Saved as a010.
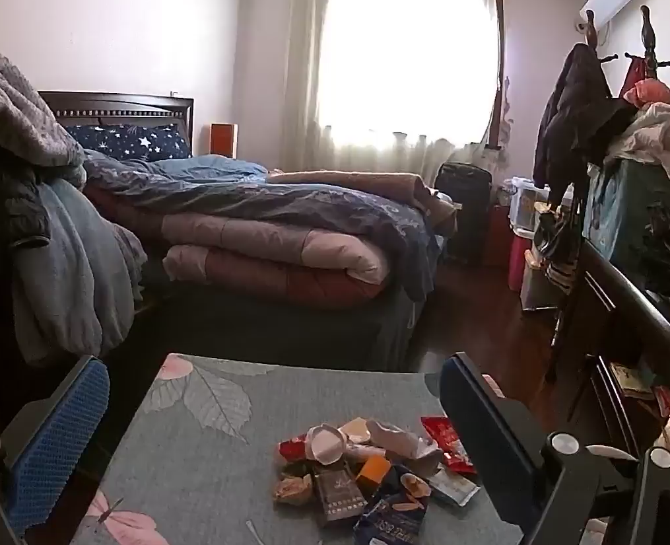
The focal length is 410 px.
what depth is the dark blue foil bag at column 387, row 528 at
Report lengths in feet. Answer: 1.2 ft
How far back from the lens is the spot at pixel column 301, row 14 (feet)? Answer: 10.3 ft
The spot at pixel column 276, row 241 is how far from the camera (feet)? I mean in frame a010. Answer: 2.9 ft
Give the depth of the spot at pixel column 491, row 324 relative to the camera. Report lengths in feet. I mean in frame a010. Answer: 7.1 ft
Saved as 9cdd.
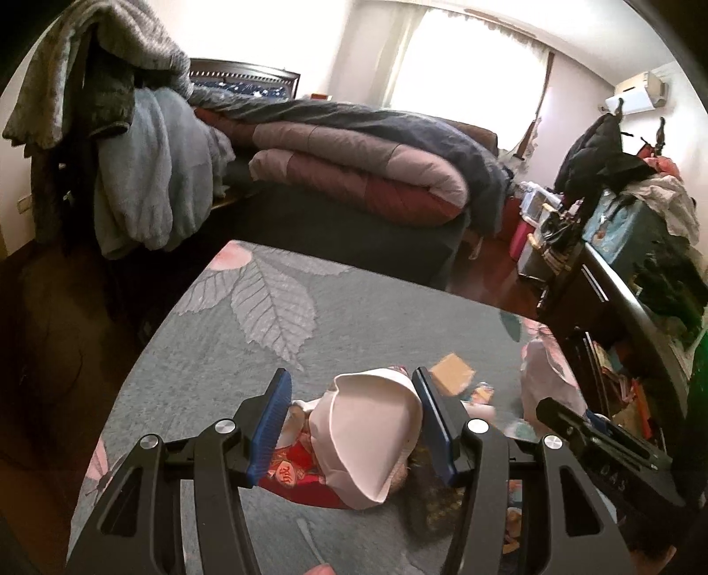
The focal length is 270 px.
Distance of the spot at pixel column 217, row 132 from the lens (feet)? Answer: 1.7 ft
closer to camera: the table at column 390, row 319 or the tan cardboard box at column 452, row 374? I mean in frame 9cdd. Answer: The tan cardboard box
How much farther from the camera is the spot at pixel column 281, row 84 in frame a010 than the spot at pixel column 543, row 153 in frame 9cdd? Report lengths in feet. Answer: 4.5 ft
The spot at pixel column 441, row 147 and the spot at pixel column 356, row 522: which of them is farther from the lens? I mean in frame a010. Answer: The spot at pixel column 441, row 147
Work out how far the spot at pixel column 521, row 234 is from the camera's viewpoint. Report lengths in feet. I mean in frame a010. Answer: 8.2 ft
